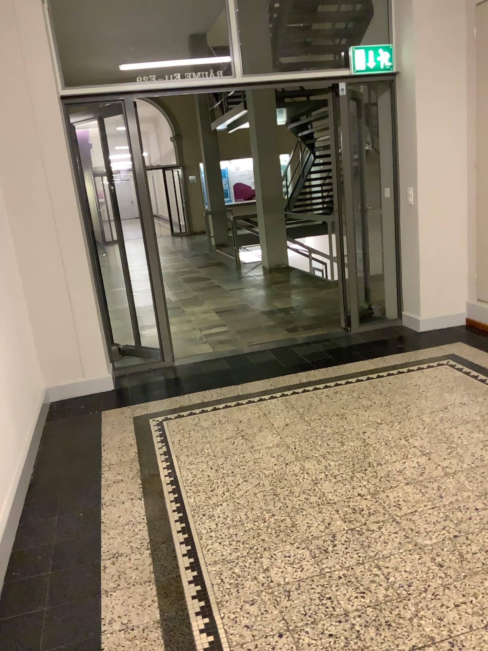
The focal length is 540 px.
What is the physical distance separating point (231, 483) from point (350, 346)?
2130 mm

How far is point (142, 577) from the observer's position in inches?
81.1

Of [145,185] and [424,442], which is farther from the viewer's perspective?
[145,185]

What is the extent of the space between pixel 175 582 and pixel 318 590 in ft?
1.73

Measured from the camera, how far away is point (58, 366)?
4.01 metres

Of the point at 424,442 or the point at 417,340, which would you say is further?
the point at 417,340

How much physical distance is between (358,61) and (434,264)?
1.81 m

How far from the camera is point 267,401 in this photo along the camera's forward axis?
3.62m

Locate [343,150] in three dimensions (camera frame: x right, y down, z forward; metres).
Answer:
(0.86, -1.44, 4.61)

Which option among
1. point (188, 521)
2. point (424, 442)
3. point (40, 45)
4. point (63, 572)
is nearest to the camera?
point (63, 572)

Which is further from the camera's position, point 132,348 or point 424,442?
point 132,348

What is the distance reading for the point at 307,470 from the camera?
106 inches

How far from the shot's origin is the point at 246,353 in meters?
4.55

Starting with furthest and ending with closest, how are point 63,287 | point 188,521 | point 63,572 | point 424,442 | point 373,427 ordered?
1. point 63,287
2. point 373,427
3. point 424,442
4. point 188,521
5. point 63,572

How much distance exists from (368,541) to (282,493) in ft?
1.67

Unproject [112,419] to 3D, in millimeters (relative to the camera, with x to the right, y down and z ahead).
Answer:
(-863, 667, 3553)

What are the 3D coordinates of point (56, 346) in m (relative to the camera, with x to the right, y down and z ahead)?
(-1.37, 0.20, 3.97)

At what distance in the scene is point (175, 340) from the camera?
4992mm

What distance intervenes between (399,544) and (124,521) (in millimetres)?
1184

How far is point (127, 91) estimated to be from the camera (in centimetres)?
398

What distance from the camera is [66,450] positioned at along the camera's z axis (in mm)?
3162

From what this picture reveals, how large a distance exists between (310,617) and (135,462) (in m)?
1.43

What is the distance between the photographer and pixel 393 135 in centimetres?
452
